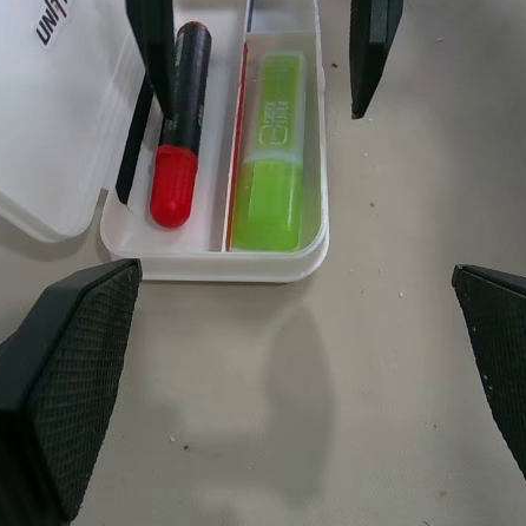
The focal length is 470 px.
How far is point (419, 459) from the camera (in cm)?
14.2
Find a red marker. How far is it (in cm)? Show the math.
Position in the image: (172, 195)
Opposite edges: (165, 123), (200, 127)
Size in the image = √((200 - 165)² + (127 - 123)²) = 35 px
Physical size ≈ 1.5 cm
Depth = focal length · physical size / size in the image = 470 · 1.5 / 35 = 20.1 cm
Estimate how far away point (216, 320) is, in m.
0.17
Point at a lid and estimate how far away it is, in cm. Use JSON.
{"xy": [14, 63], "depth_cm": 16.1}
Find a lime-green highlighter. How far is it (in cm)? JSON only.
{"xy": [267, 222], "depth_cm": 17.6}
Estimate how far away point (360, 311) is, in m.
0.17
